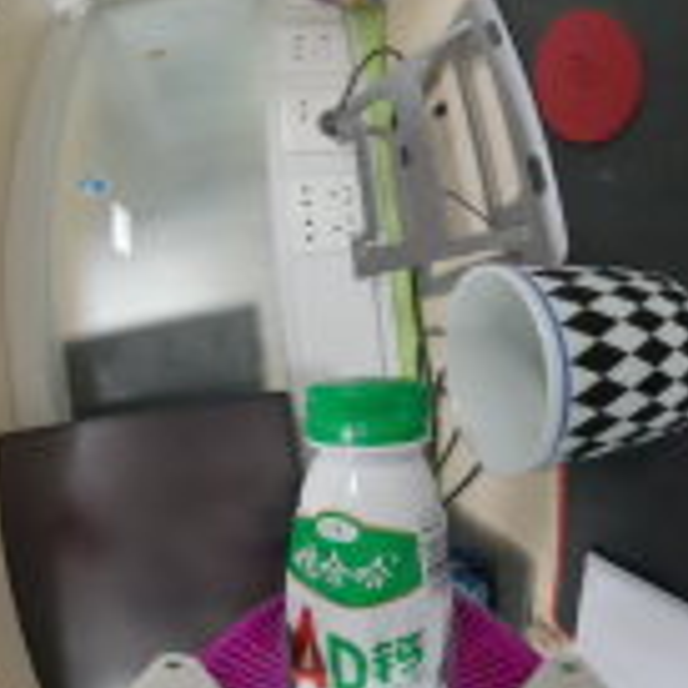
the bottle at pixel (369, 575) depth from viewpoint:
3.5 inches
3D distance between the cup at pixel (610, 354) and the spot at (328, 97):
17.8 inches
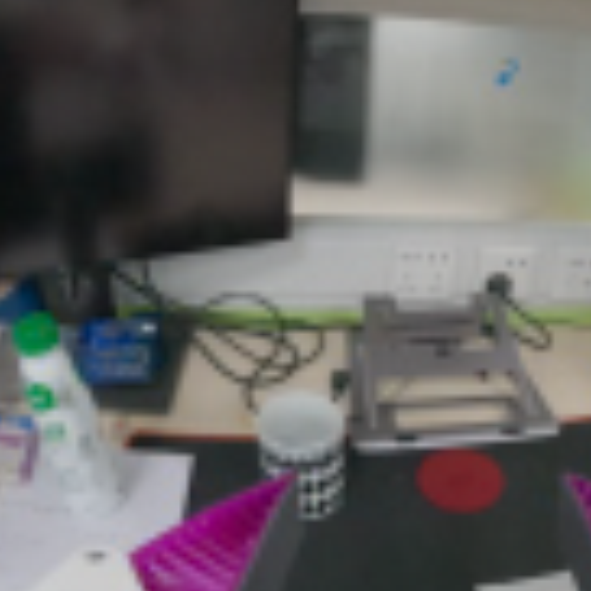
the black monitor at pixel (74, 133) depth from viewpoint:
22.5 inches
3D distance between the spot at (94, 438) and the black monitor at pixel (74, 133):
12.4 inches
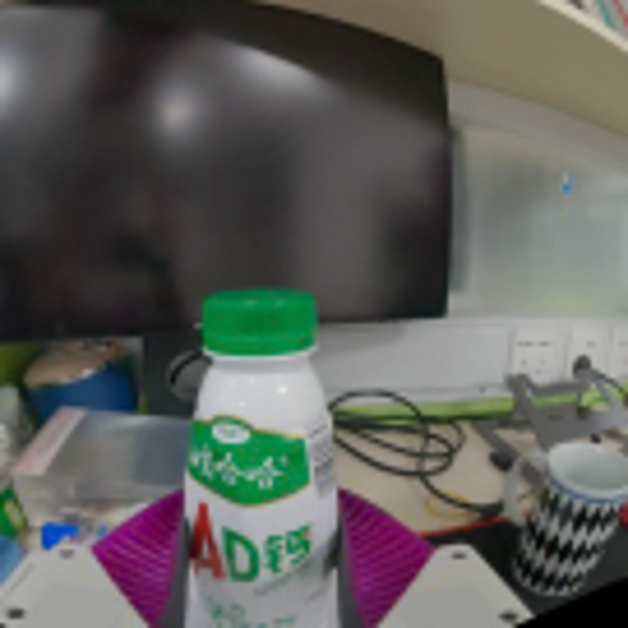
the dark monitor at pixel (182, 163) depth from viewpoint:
12.3 inches
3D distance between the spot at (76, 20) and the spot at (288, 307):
14.3 inches
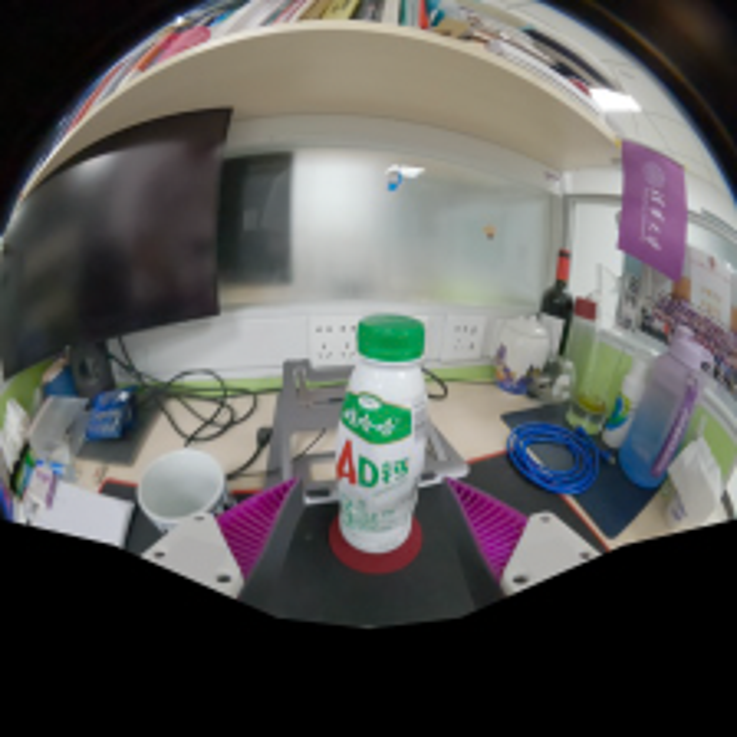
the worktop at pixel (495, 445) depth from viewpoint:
14.7 inches
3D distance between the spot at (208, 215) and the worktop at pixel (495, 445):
20.2 inches
